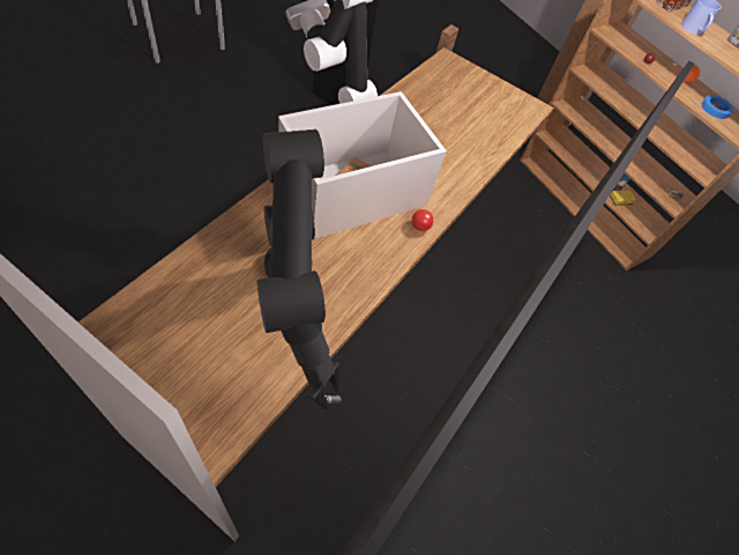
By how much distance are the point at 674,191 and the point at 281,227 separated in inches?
78.94

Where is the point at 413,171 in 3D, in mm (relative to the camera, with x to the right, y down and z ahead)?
(121, -288, 1392)

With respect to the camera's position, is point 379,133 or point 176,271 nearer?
point 176,271

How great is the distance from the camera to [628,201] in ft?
7.99

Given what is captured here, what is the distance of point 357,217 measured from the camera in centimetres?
144.6

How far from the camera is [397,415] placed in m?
1.93

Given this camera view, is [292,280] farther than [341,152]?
No

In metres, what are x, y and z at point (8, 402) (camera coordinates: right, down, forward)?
(-1.236, 0.429, 1.750)

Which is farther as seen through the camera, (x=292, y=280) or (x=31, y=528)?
(x=31, y=528)

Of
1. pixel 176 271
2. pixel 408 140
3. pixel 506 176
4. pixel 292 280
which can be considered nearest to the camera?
pixel 292 280

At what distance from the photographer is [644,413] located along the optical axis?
81.91 inches

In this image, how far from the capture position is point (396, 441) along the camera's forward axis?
187.1cm

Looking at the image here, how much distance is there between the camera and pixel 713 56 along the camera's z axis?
6.010 feet

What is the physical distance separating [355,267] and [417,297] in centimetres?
87.6

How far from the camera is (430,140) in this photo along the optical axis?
4.651 ft

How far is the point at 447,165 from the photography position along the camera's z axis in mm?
1676

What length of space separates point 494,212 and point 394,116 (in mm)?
1185

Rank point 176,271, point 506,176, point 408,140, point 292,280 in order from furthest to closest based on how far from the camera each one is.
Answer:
point 506,176 > point 408,140 > point 176,271 > point 292,280

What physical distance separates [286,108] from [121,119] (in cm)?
83.4

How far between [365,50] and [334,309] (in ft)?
2.42

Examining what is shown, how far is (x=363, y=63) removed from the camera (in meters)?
1.46

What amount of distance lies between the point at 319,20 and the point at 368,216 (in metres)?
0.57

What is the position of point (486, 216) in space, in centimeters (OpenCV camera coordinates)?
(58.7, -30.4, 255.7)
